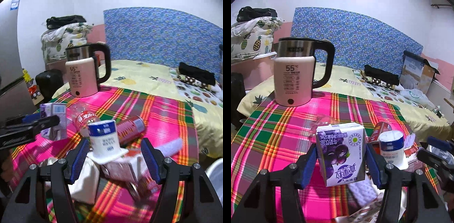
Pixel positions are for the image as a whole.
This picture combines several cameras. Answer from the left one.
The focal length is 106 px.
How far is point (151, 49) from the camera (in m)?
1.08
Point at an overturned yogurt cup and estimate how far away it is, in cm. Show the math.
Pixel: (105, 139)
Endpoints: (95, 122), (111, 161)
Span in the image = sqrt((111 - 95)^2 + (161 - 122)^2) = 42 px
True span ≈ 6.6 cm
Depth = focal length * true span / span in the image = 106 * 6.6 / 42 = 16.7 cm
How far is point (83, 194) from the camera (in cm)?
12.3
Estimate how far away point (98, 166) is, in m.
0.17
